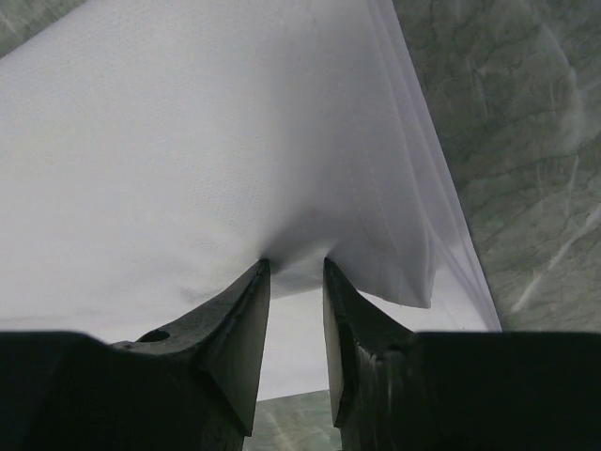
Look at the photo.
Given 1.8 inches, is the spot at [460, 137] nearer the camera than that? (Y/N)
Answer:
N.
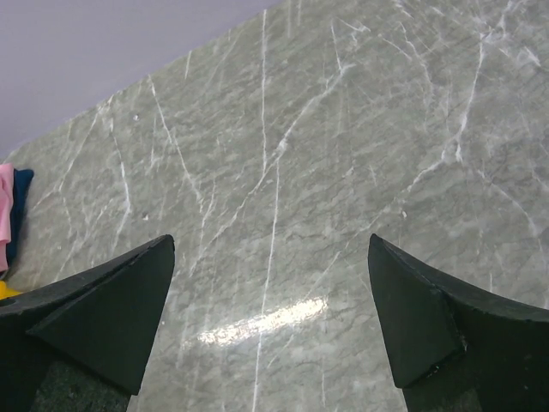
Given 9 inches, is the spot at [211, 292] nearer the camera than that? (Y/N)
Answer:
N.
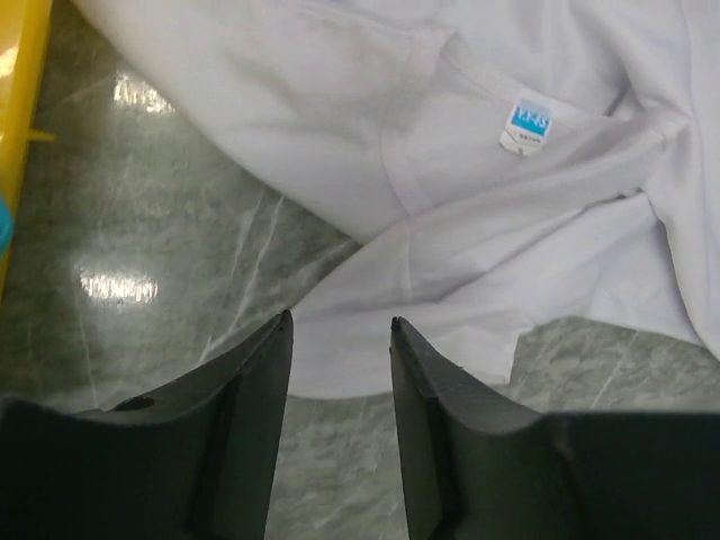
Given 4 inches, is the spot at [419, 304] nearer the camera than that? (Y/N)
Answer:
N.
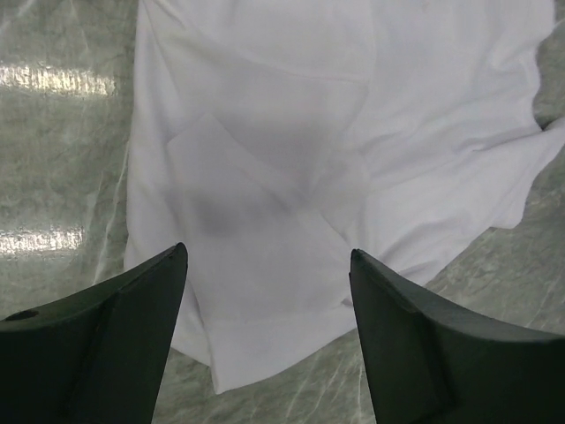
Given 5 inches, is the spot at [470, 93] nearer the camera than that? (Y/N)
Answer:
N.
